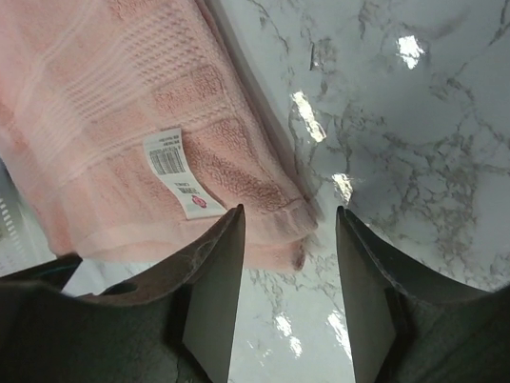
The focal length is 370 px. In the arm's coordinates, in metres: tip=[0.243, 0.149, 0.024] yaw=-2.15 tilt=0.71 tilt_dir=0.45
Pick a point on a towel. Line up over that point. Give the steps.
Towel: pixel (110, 57)
Spot straight below the gripper: (305, 201)
Error right in the image ~ -0.106 m
Error up in the image ~ 0.048 m
Image right, in the arm's axes = (cos(yaw), sin(yaw)) = (cos(-2.15), sin(-2.15)) = (-0.547, -0.837)
Image up, in the arm's axes = (-sin(yaw), cos(yaw)) = (0.837, -0.547)
Move = error right * image right + error up * image up = -0.106 * (-0.547, -0.837) + 0.048 * (0.837, -0.547) = (0.098, 0.062) m
Target = tip + move = (0.243, 0.149) + (0.098, 0.062) = (0.341, 0.211) m
Distance to move = sqrt(0.098**2 + 0.062**2) = 0.116 m
Lined up before the move (within 0.02 m)? 0.116 >= 0.02, so no
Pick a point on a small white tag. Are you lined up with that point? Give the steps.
Small white tag: pixel (164, 148)
Spot straight below the gripper: (305, 201)
Error right in the image ~ -0.074 m
Error up in the image ~ 0.009 m
Image right, in the arm's axes = (cos(yaw), sin(yaw)) = (cos(-2.15), sin(-2.15)) = (-0.547, -0.837)
Image up, in the arm's axes = (-sin(yaw), cos(yaw)) = (0.837, -0.547)
Move = error right * image right + error up * image up = -0.074 * (-0.547, -0.837) + 0.009 * (0.837, -0.547) = (0.048, 0.057) m
Target = tip + move = (0.243, 0.149) + (0.048, 0.057) = (0.291, 0.206) m
Distance to move = sqrt(0.048**2 + 0.057**2) = 0.075 m
Lined up (within 0.02 m)? 0.075 >= 0.02, so no
